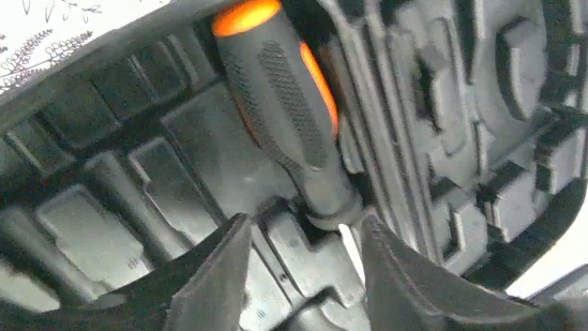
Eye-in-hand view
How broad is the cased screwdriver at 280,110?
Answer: 1.2 inches
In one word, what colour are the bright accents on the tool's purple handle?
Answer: Orange (the handle is actually black)
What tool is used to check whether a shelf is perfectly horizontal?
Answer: A spirit level
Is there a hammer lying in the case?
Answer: No, there is no hammer in the case.
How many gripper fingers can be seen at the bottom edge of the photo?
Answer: Two fingers
